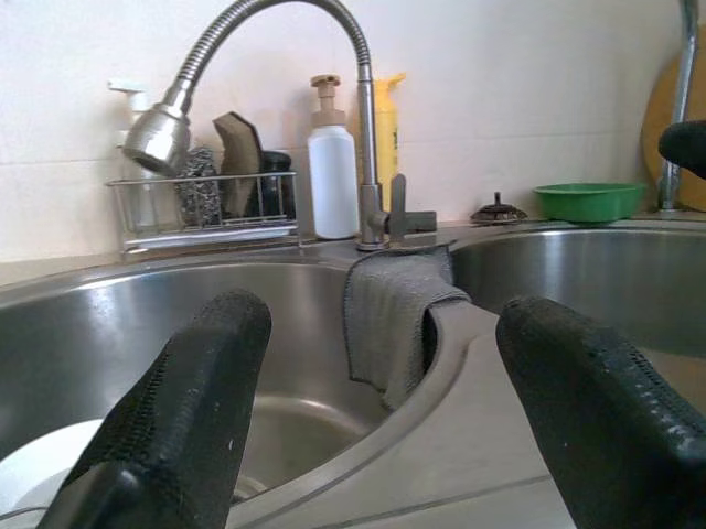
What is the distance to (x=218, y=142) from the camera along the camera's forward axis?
1.800 ft

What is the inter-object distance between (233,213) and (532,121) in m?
0.46

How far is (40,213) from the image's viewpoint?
520 mm

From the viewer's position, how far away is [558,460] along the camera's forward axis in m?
0.08

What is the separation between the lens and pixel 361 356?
441 mm

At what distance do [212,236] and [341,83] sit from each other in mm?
258

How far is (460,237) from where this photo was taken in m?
0.56

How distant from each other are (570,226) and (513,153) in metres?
0.15

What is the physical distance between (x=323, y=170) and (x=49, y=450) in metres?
0.38

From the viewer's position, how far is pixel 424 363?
0.33 metres

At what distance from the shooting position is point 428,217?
612 millimetres

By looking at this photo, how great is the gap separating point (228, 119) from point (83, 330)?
0.26m

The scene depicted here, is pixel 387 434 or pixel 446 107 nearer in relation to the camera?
pixel 387 434

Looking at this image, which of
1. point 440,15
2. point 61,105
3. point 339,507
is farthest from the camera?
point 440,15

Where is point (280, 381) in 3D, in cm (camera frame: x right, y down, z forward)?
(-8.4, 13.1, 49.9)

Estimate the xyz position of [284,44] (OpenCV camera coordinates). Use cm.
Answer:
(-8.9, -27.0, 55.2)

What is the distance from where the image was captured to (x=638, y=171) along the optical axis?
29.01 inches

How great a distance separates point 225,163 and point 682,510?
52.0 cm

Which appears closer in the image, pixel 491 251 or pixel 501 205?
pixel 491 251

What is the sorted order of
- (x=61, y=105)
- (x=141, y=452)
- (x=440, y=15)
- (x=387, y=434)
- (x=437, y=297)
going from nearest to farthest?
(x=141, y=452)
(x=387, y=434)
(x=437, y=297)
(x=61, y=105)
(x=440, y=15)

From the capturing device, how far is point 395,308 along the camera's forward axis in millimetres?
375

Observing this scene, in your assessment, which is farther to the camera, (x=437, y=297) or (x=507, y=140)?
(x=507, y=140)

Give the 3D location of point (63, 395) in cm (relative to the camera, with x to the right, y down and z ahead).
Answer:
(-26.4, 11.9, 40.4)
